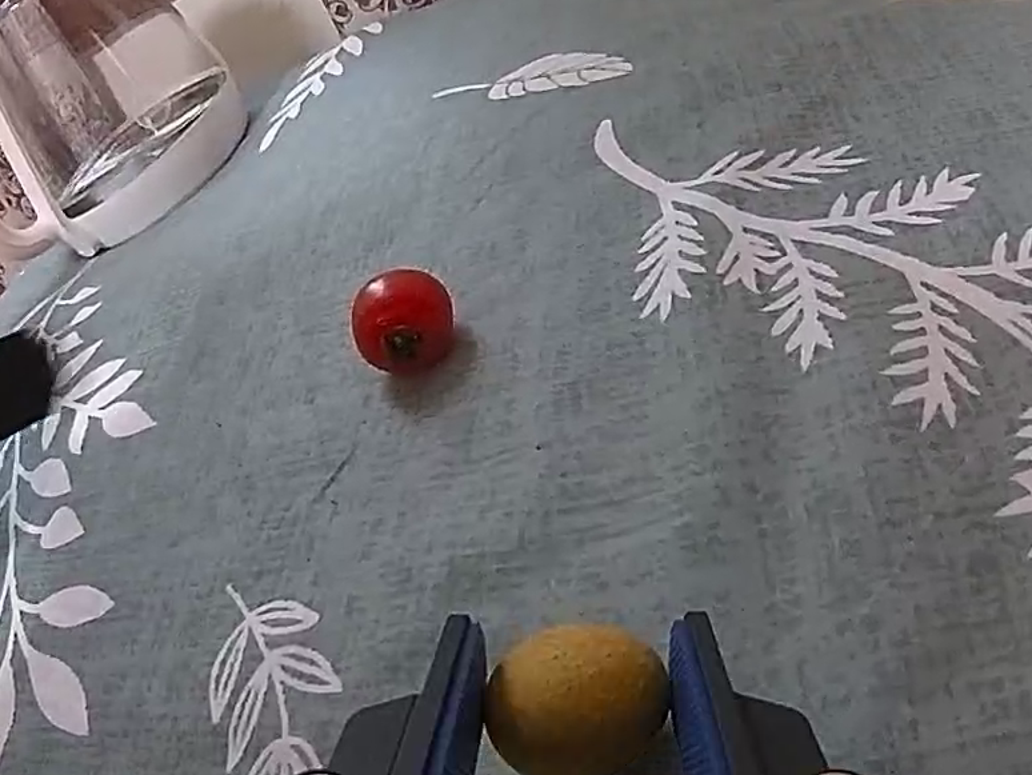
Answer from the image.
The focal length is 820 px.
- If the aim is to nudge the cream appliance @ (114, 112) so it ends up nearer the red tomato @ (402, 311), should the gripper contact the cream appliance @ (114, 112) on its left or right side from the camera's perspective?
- left
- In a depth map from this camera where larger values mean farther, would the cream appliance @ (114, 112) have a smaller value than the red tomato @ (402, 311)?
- no
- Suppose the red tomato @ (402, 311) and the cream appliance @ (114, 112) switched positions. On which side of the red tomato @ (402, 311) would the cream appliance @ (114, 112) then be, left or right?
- right
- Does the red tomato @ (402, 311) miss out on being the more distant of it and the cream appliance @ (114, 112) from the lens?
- yes
